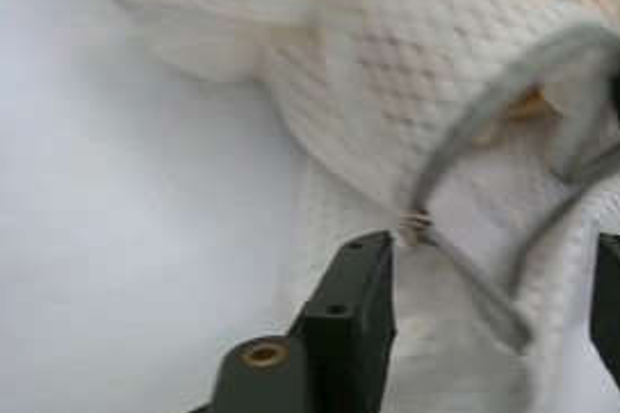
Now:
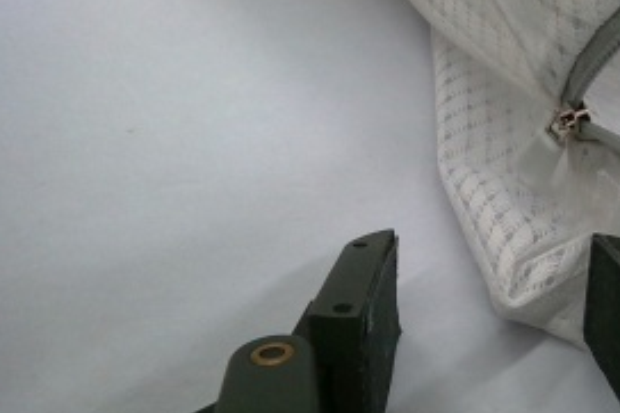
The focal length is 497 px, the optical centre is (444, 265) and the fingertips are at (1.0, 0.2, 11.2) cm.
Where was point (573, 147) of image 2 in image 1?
[419, 247]
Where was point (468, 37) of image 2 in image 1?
[339, 165]
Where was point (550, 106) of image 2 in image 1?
[401, 214]
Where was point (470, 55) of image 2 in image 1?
[341, 179]
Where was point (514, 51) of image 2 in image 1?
[372, 173]
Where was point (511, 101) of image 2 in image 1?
[365, 217]
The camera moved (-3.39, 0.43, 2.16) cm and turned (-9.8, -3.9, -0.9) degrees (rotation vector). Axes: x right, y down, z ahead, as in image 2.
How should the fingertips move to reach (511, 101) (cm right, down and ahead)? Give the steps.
Match in image 1: (365, 217)
Lens distortion: small
Without the rotation = (365, 217) rotated by (9.8, 3.9, 0.9) degrees = (399, 129)
Parallax in x = 399 - 511 = -112 px
Pixels from centre = 399 - 444 = -45 px
Depth = (focal length * move right - pixels from centre * move ahead) / parallax = (497 * (-3.39) - (-45) * 2.16) / (-112) = (-1684.83 - (-97.2)) / (-112) = -1587.63 / (-112) = 14.2 cm
Right of the camera = (x - centre x) * depth / focal length = (511 - 444) * 14.2 / 497 = 1.9 cm
Down from the camera = (y - centre y) * depth / focal length = (101 - 265) * 14.2 / 497 = -4.7 cm
Offset = (right, down, depth) - fingertips = (1.9, -4.7, 14.2) - (1.0, 0.2, 11.2) = (0.9, -4.9, 3.0) cm
If I closed now, would that point be between the fingertips? no
